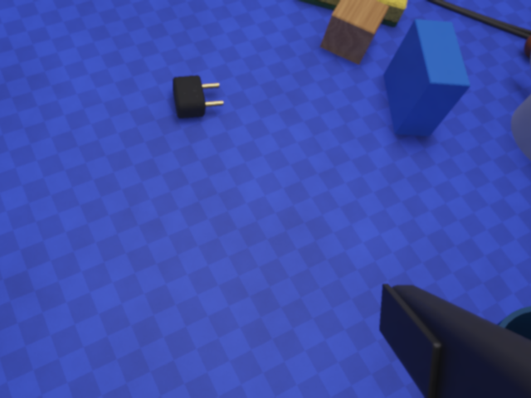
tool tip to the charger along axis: 30.5 centimeters
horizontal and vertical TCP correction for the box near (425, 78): right: 17.6 centimeters, then up: 5.6 centimeters
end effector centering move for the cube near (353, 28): right: 13.7 centimeters, then up: 9.9 centimeters
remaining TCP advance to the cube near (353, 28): 34.9 centimeters
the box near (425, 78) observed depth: 39.2 centimeters
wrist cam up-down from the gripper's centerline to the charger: up: 4.2 centimeters
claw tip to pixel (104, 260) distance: 24.8 centimeters
